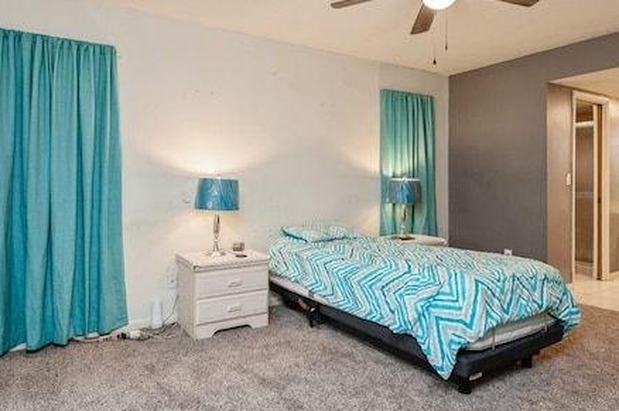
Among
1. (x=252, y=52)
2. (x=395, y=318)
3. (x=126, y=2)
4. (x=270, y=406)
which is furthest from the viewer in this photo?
(x=252, y=52)

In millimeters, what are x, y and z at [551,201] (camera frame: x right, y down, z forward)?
(2589, -57, 4526)

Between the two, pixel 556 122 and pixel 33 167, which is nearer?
pixel 33 167

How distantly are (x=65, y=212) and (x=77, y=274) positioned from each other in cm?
47

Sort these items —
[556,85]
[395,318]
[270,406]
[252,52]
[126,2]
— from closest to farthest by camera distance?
[270,406], [395,318], [126,2], [252,52], [556,85]

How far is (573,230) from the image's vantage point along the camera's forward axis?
487 cm

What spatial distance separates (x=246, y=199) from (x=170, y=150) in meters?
0.84

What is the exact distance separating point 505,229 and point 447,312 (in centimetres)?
297

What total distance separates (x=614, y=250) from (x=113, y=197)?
19.1 feet

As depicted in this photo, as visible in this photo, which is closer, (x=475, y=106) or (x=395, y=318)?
(x=395, y=318)

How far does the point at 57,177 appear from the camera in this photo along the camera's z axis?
9.27ft

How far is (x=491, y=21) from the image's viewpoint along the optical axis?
356 cm

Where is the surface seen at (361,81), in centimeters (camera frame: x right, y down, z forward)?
(57, -141, 459)

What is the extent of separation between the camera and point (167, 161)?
11.2ft

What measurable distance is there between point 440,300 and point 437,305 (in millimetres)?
36

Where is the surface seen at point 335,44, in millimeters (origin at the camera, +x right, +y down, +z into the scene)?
(256, -1640, 4089)

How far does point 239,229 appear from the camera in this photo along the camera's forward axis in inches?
150

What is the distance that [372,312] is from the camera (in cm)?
275

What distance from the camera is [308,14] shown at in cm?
335

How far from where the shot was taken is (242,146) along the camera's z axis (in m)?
3.79

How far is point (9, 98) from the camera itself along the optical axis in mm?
2688

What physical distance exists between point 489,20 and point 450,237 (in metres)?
2.83

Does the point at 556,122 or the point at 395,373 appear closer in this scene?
the point at 395,373
